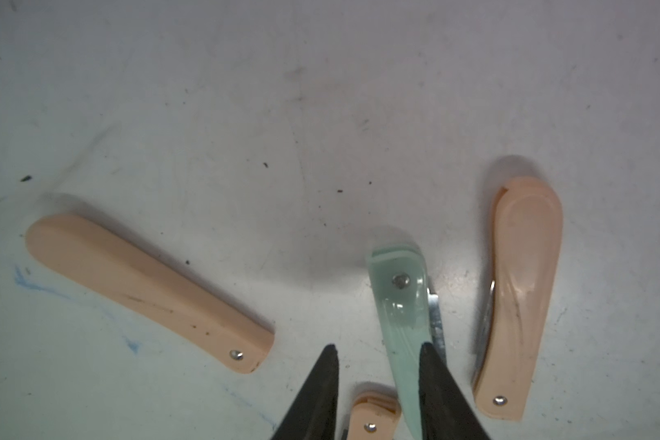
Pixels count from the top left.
To line up with the peach-pink knife at (518, 300), the gripper must shift right.
In camera coordinates, the peach-pink knife at (518, 300) has a depth of 4.0 inches.
In this camera frame, the fingers aim at the peach-pink knife at (518, 300) once they move up.
